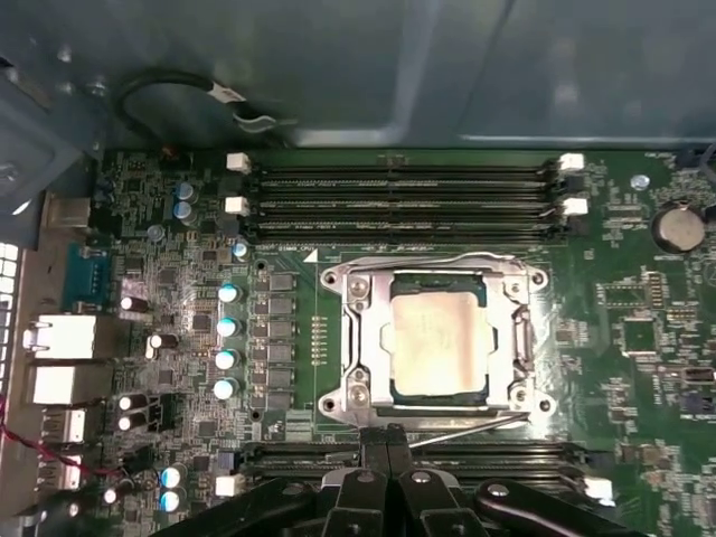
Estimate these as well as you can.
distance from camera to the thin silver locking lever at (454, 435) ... 19 cm
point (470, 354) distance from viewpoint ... 19 cm
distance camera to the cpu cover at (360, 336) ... 19 cm
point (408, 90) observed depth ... 17 cm
